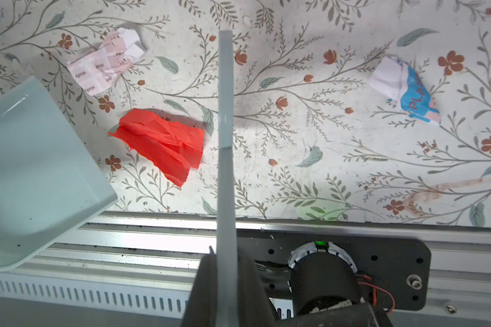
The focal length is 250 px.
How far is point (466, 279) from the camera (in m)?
0.245
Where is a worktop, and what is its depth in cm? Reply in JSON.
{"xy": [339, 25], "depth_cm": 22.1}
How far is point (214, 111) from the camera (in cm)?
25.6
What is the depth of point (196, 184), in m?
0.276
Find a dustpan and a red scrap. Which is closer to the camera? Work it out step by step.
Dustpan: pixel (6, 178), depth ≈ 23.4 cm
Red scrap: pixel (167, 138), depth ≈ 26.8 cm
Depths: 23.4 < 26.8
Closer to the camera: dustpan
